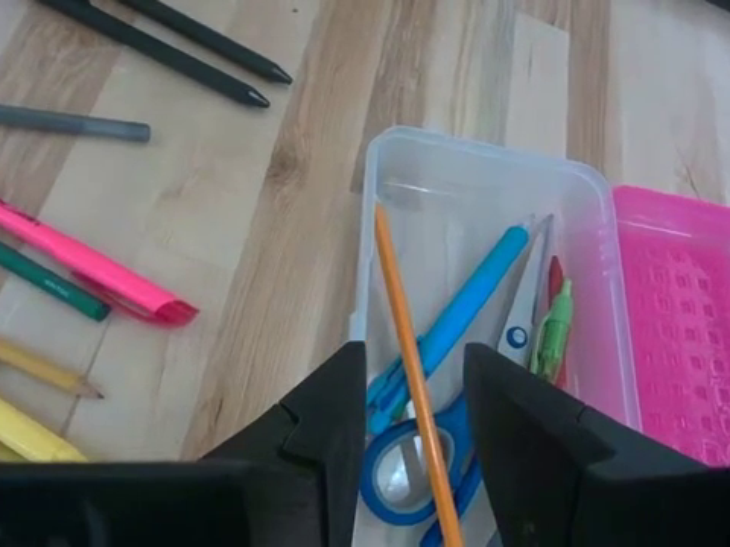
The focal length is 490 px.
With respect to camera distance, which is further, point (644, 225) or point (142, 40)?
point (644, 225)

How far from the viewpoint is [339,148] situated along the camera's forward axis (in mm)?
269

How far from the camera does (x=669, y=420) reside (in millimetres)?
264

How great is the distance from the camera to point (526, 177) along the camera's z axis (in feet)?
0.855

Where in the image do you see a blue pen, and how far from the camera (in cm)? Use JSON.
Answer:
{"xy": [467, 310], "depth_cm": 23.9}

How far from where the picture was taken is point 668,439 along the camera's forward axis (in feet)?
0.850

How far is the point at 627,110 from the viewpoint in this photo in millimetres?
346

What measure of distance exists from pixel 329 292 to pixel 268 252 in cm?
3.5

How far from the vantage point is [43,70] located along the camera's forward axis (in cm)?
23.7

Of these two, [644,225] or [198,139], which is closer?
[198,139]

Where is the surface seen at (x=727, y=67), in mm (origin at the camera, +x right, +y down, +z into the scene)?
(296, -168, 397)

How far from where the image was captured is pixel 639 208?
288 millimetres

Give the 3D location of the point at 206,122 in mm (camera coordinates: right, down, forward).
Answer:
(-81, -77, 252)

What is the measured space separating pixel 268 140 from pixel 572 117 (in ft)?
0.670

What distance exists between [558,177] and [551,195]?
0.042 feet

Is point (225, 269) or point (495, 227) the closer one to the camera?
point (225, 269)

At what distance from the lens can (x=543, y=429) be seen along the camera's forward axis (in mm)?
67

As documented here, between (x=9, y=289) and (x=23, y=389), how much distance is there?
42 mm

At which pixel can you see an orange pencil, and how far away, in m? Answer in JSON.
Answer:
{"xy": [411, 356], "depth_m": 0.219}
